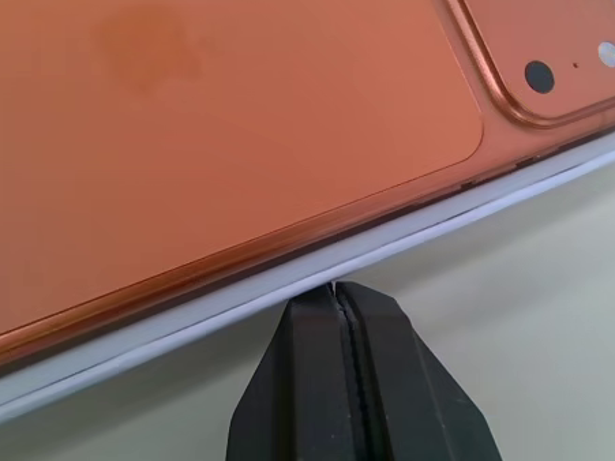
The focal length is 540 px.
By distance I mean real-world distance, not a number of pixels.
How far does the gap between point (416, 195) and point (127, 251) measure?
0.158 ft

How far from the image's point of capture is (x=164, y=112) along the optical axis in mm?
87

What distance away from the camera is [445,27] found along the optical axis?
4.14 inches

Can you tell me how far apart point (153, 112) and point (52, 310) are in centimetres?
3.4

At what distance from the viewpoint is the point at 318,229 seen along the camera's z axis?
0.284ft

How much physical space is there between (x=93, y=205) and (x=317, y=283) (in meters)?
0.04

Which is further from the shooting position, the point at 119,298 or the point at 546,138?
the point at 546,138

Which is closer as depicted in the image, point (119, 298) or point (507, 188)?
point (119, 298)

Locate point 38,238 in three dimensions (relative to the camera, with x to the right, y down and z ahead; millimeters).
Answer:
(-39, 1, 77)

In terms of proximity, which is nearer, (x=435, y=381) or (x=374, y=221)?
(x=435, y=381)

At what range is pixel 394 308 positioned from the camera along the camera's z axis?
0.264 feet

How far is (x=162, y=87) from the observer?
8.8cm

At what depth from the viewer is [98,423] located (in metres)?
0.09

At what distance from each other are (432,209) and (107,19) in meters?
0.07

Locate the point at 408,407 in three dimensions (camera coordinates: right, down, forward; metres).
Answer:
(0.012, 0.021, 0.063)

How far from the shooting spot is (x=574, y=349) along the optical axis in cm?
12.3

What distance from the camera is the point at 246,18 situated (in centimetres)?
9.4

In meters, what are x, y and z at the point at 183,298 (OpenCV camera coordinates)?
(-0.020, 0.011, 0.084)

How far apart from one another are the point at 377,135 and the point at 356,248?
0.02 meters

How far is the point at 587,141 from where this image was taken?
116mm
